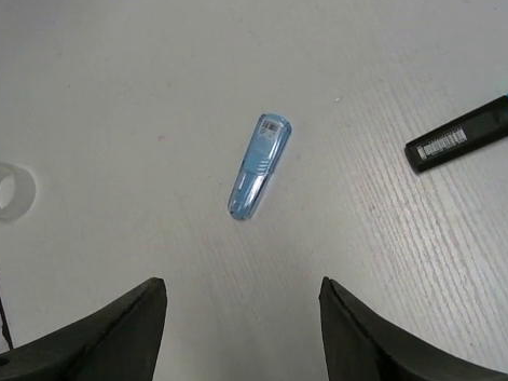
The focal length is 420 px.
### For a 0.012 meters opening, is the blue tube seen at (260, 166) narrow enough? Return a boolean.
False

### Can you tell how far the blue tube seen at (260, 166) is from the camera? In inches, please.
12.9 inches

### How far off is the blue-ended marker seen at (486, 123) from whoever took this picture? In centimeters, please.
28.8 centimeters

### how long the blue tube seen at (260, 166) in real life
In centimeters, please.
8.7 centimeters

